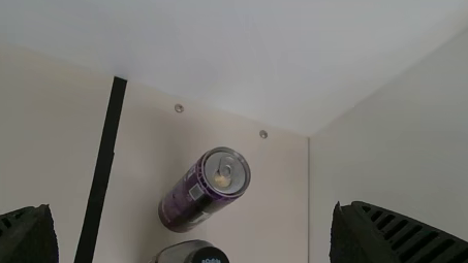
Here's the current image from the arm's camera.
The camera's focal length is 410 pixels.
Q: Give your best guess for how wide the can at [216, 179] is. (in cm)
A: I'd put it at 5.1 cm.
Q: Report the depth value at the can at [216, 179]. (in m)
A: Somewhere near 0.402 m.
